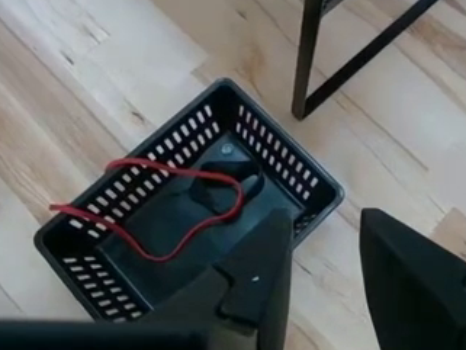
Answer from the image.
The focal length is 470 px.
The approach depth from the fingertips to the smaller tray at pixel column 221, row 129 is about 0.229 m.
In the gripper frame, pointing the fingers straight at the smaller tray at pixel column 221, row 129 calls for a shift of 0.056 m left and 0.054 m down.
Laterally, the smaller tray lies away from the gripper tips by 0.056 m left.
